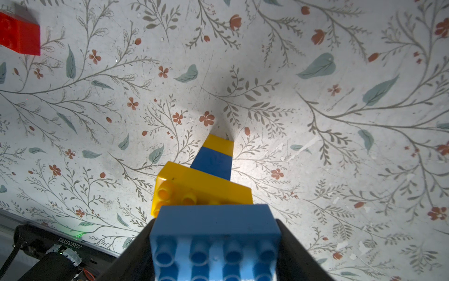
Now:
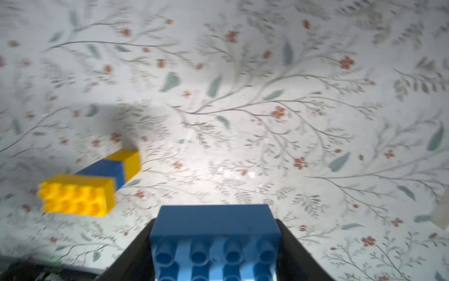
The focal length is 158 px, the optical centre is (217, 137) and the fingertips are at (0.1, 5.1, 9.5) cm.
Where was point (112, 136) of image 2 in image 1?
[204, 116]
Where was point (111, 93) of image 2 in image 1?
[226, 59]
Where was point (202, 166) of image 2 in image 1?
[308, 183]
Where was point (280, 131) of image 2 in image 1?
[435, 170]
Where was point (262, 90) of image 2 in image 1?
[441, 114]
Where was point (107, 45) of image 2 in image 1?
out of view
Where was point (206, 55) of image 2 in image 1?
[391, 44]
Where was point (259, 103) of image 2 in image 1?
[428, 129]
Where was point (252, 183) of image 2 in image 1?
[362, 219]
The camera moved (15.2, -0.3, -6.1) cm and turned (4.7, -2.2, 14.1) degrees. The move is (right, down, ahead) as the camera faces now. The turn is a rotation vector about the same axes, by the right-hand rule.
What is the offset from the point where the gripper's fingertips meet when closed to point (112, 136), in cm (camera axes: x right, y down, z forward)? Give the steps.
In image 1: (204, 116)
Lens distortion: small
Corrected for the turn = (204, 116) rotated by (-4.7, 2.2, -14.1) degrees = (207, 132)
Parallax in x = 207 − 112 = 95 px
Pixels from centre = 207 − 217 = -10 px
Depth = (focal length × move right − pixels from centre × move ahead) / parallax = (158 × 15.2 − (-10) × (-6.1)) / 95 = (2401.6 − 61) / 95 = 2340.6 / 95 = 24.6 cm
Right of the camera = (x − centre x) × depth / focal length = (112 − 217) × 24.6 / 158 = -16.3 cm
Down from the camera = (y − centre y) × depth / focal length = (136 − 137) × 24.6 / 158 = -0.2 cm
Offset = (right, down, depth) − fingertips = (-16.3, -0.2, 24.6) − (0.1, 5.1, 9.5) = (-16.4, -5.3, 15.1) cm
Between the fingers? no
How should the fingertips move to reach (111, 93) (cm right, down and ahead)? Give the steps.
In image 1: (226, 59)
Lens distortion: small
Corrected for the turn = (226, 59) rotated by (-4.7, 2.2, -14.1) degrees = (215, 74)
Parallax in x = 215 − 111 = 104 px
Pixels from centre = 215 − 217 = -2 px
Depth = (focal length × move right − pixels from centre × move ahead) / parallax = (158 × 15.2 − (-2) × (-6.1)) / 104 = (2401.6 − 12.2) / 104 = 2389.4 / 104 = 23.0 cm
Right of the camera ≈ -15.5 cm
Down from the camera ≈ -6.0 cm
Offset = (right, down, depth) − fingertips = (-15.5, -6.0, 23.0) − (0.1, 5.1, 9.5) = (-15.6, -11.1, 13.5) cm
Between the fingers? no
